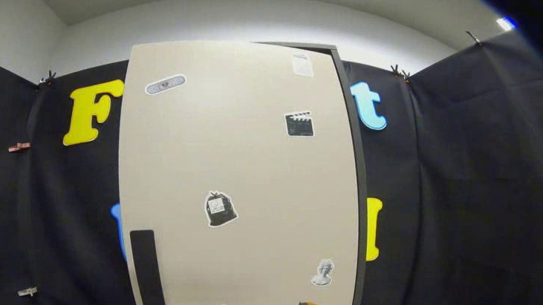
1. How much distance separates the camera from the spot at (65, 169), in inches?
Roughly 27.3 in.
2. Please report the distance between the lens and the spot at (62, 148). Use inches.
Roughly 28.1 in.
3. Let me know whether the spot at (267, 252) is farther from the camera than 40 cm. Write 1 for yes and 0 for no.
0
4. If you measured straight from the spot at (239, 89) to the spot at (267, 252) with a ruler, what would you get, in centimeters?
Roughly 28.5 cm.
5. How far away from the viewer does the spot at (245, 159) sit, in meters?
Roughly 0.343 m.
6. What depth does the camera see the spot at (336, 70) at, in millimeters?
Roughly 447 mm.
